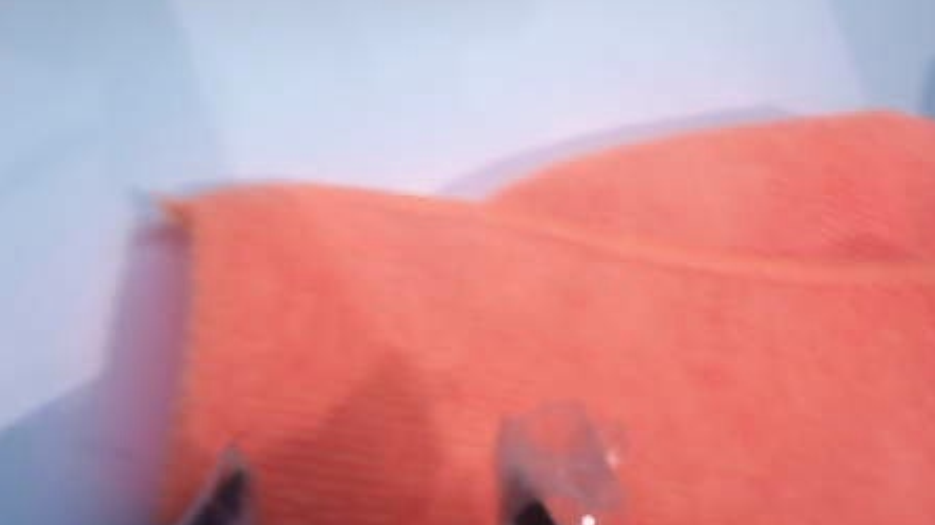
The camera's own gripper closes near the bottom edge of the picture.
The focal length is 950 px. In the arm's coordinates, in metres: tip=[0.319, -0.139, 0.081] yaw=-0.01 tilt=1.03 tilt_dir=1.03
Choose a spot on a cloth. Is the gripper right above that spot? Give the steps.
Cloth: pixel (662, 337)
Going straight down, the gripper lands at: (176, 490)
Offset right in the image ≈ 0.073 m
Offset up in the image ≈ 0.025 m
Image right, in the arm's axes = (cos(yaw), sin(yaw)) = (cos(-0.01), sin(-0.01)) = (1.000, -0.010)
Image up, in the arm's axes = (-sin(yaw), cos(yaw)) = (0.010, 1.000)
Move = offset right × image right + offset up × image up = 0.073 × (1.000, -0.010) + 0.025 × (0.010, 1.000) = (0.073, 0.024) m
Target = tip + move = (0.319, -0.139) + (0.073, 0.024) = (0.392, -0.115) m
Length of the move = √(0.073² + 0.024²) = 0.077 m
Lined up (within 0.02 m)? 0.077 ≥ 0.02, so no
